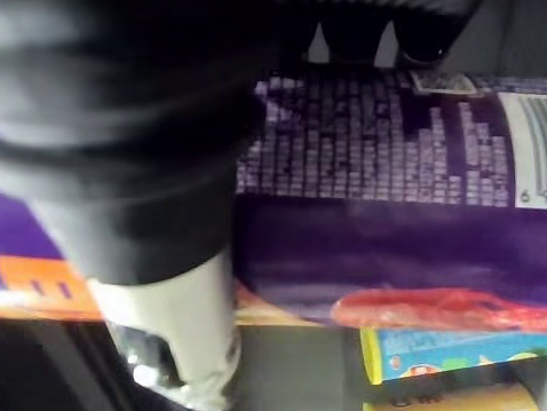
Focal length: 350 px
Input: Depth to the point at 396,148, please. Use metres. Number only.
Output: 0.076
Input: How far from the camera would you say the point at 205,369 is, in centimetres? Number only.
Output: 7.9
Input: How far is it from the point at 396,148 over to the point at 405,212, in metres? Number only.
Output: 0.015
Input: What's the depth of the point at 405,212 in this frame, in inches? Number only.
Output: 2.9
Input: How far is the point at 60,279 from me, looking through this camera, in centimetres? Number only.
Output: 7.9
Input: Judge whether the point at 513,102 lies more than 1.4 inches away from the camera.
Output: Yes.
